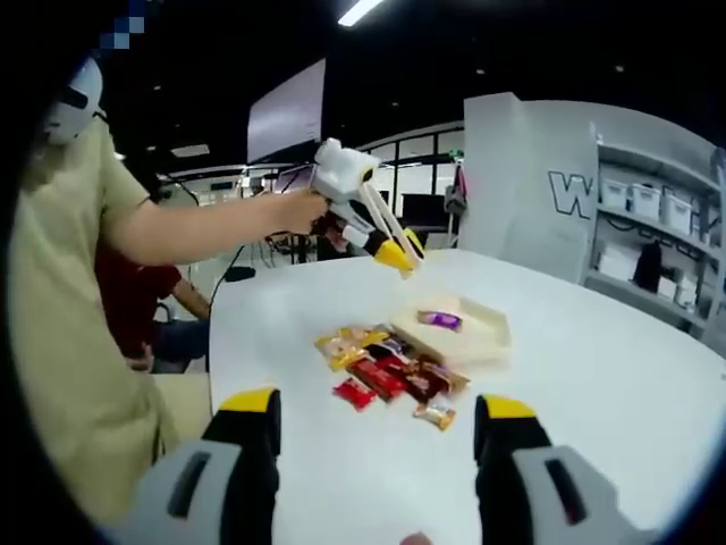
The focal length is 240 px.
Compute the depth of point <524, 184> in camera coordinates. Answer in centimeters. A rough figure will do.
Its depth is about 204 cm.
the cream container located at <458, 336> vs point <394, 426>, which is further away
It's the cream container located at <458, 336>.
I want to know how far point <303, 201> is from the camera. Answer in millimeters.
312 mm, roughly.
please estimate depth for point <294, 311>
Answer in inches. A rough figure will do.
Roughly 18 in.
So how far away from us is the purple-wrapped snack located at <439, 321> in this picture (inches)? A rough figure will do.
The purple-wrapped snack located at <439, 321> sits about 16 in away.
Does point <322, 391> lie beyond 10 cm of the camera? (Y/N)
Y.
